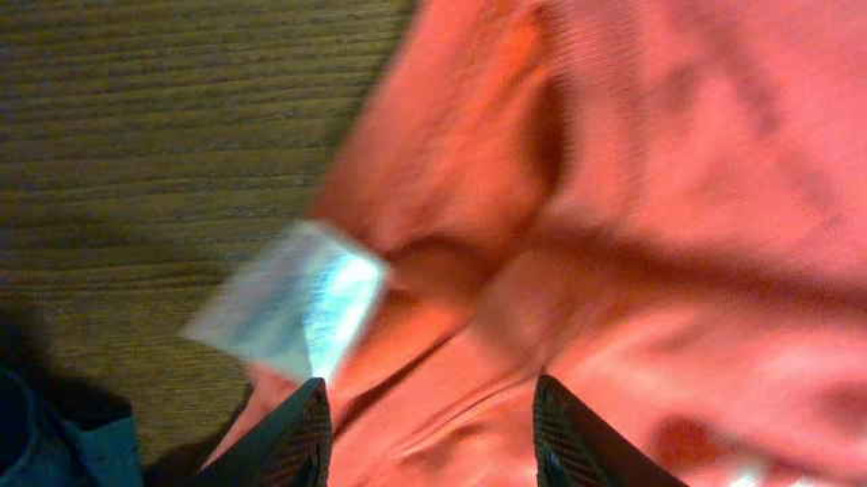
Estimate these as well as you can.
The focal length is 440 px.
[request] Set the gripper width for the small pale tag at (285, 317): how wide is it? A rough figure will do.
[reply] 4 centimeters
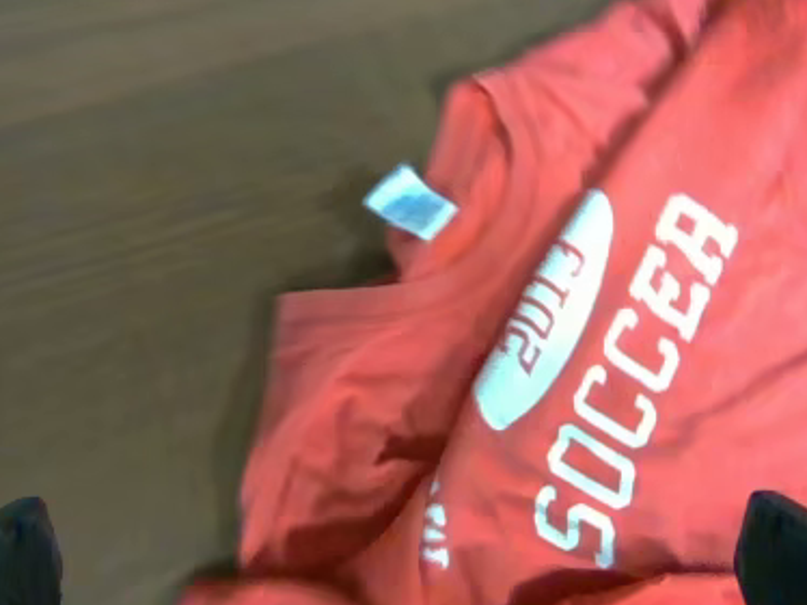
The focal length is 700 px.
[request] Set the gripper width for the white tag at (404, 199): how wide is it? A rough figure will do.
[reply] 4 centimeters
